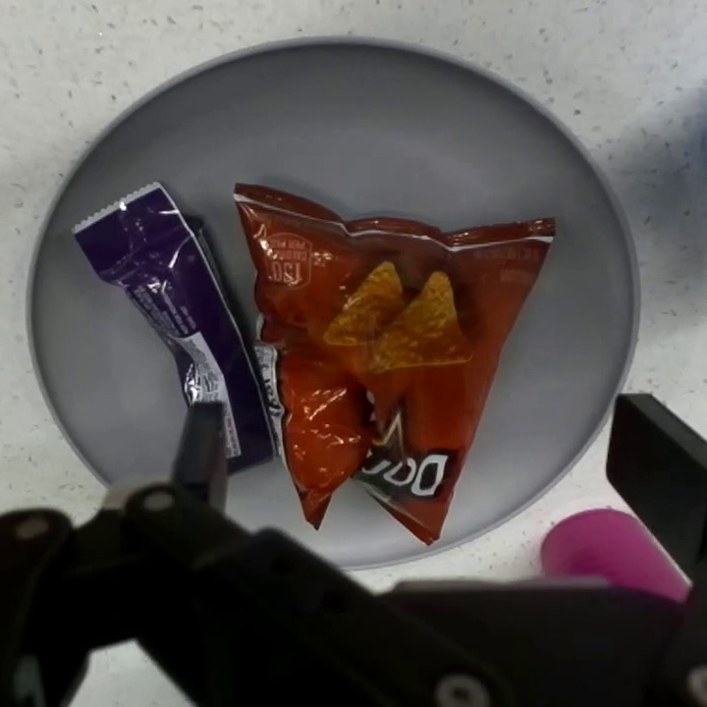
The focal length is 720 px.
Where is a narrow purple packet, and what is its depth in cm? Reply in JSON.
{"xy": [170, 275], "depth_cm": 28.5}
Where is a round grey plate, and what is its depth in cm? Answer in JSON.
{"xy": [374, 118], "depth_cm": 27.7}
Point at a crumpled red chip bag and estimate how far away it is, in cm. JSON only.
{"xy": [434, 384], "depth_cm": 28.1}
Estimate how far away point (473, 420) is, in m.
0.296
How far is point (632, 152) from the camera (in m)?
0.285
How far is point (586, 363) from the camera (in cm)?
32.6
